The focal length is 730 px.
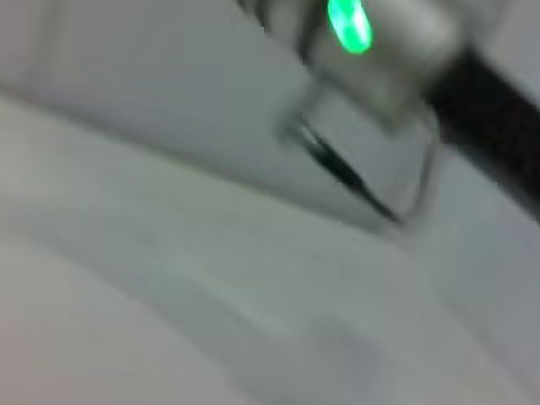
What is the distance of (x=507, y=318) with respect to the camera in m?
0.585

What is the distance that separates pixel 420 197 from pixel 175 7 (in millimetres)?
293

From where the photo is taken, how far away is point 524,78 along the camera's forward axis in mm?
638

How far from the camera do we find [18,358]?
338 mm

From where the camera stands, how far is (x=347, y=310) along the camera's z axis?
56.8 cm

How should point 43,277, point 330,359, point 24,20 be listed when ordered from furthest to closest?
point 24,20
point 330,359
point 43,277

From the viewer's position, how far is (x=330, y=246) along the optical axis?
2.236ft

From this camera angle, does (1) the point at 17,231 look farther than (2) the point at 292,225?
No

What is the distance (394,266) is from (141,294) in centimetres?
33.6

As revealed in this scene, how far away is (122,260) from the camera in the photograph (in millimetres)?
465

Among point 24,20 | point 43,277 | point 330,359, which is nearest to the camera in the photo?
point 43,277

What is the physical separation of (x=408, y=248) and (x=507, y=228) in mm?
125

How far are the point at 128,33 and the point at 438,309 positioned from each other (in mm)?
361

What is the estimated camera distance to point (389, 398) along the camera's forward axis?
0.477 metres

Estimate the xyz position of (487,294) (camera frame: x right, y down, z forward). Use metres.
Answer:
(0.180, 0.077, 0.611)

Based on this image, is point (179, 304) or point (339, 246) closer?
point (179, 304)

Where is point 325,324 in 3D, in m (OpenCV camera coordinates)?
(0.040, 0.087, 0.528)

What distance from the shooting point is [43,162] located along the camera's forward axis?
53.5 centimetres

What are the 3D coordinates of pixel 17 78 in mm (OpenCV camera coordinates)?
(-213, -105, 627)

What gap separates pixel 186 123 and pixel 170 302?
279mm

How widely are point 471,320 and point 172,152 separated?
1.019 feet

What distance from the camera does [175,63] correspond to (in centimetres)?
66.0

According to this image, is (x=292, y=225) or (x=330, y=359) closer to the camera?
(x=330, y=359)
